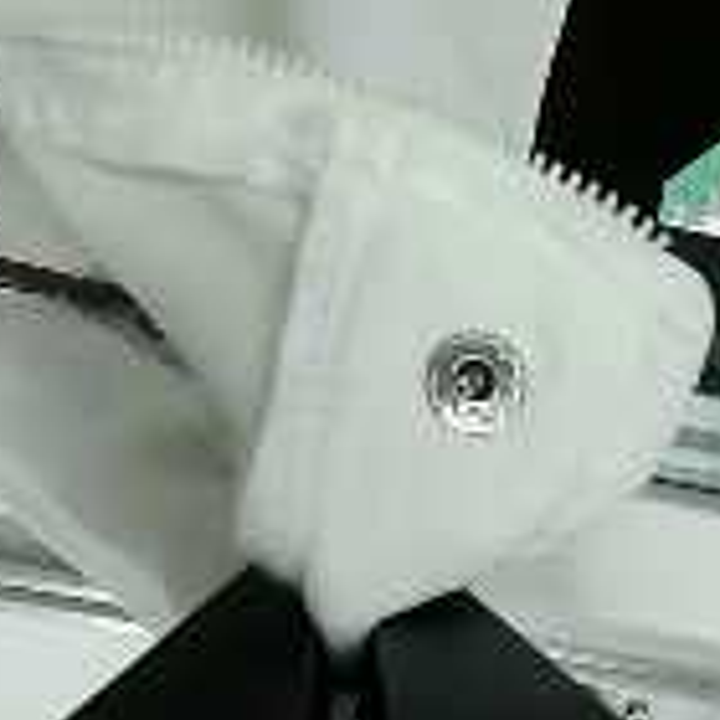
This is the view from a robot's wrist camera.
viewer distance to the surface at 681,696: 50 cm
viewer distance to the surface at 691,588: 48 cm
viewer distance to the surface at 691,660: 49 cm
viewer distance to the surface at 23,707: 51 cm
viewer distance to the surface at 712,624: 49 cm
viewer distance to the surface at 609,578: 48 cm
